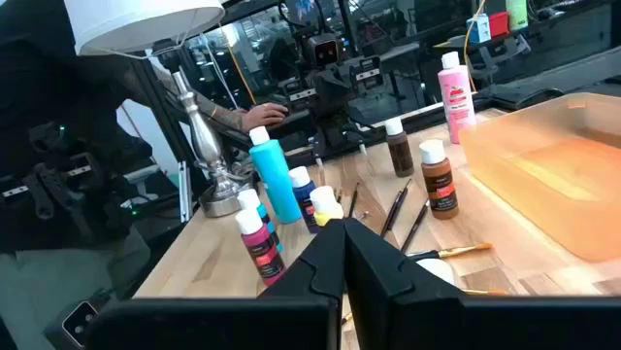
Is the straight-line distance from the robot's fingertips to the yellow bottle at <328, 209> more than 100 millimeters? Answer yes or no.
yes
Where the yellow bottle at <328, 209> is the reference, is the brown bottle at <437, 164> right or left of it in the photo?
right
